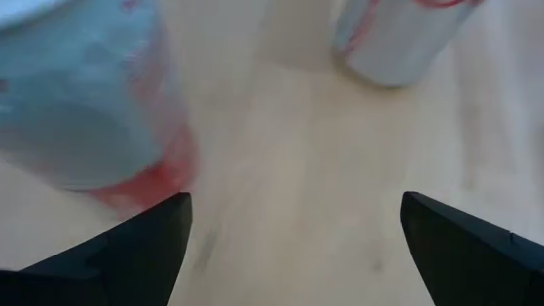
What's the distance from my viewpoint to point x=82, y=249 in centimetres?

7 centimeters

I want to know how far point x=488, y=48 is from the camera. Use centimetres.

24 centimeters

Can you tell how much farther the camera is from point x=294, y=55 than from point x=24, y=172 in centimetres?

5 centimeters

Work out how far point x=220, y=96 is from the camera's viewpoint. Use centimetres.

19 centimeters

